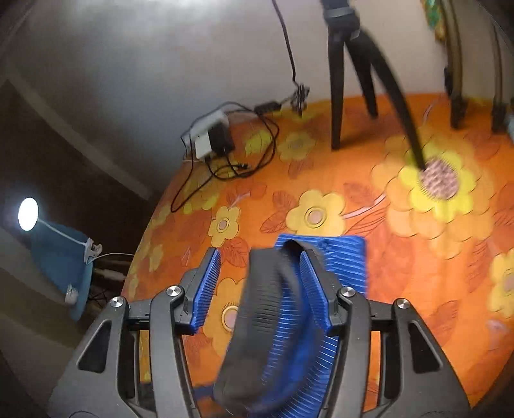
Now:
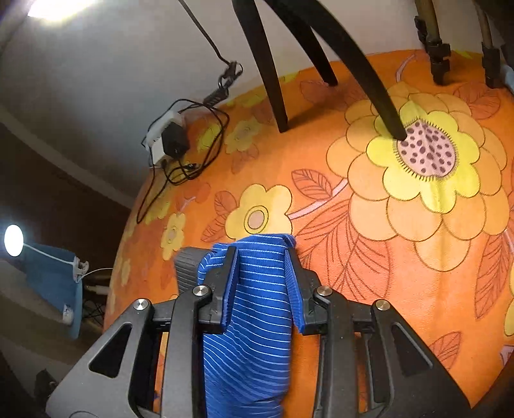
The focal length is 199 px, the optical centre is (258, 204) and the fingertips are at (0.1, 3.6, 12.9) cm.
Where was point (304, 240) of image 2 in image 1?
[354, 233]
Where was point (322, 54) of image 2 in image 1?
[371, 87]
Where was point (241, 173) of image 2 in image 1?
[298, 178]
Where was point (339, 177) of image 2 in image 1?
[379, 191]
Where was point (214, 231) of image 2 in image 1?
[274, 223]
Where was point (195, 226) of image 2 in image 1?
[251, 219]
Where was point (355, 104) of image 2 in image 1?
[391, 136]
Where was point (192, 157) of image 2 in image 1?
[240, 157]
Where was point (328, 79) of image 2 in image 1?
[373, 111]
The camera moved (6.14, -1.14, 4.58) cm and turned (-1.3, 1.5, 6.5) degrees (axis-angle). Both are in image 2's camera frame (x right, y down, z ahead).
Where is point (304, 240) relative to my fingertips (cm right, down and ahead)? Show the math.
In image 1: (354, 233)
Lens distortion: too large to triangulate
Depth ≈ 14.0 cm
Right of the camera = (x − centre x) × depth / focal length = (304 − 258) × 14.0 / 199 = 3.2 cm
Down from the camera = (y − centre y) × depth / focal length = (240 − 204) × 14.0 / 199 = 2.5 cm
From the fingertips = (right, down, depth) − fingertips = (3.2, 2.5, 14.0) − (0.1, 3.6, 12.9) = (3.1, -1.1, 1.1) cm
Is that point where the fingertips would close? maybe
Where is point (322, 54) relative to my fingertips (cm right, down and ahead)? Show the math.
In image 1: (371, 87)
Lens distortion: too large to triangulate
Depth ≈ 14.8 cm
Right of the camera ≈ 6.3 cm
Down from the camera ≈ -14.9 cm
From the fingertips = (right, down, depth) − fingertips = (6.3, -14.9, 14.8) − (0.1, 3.6, 12.9) = (6.2, -18.5, 1.9) cm
Is that point where the fingertips would close? no
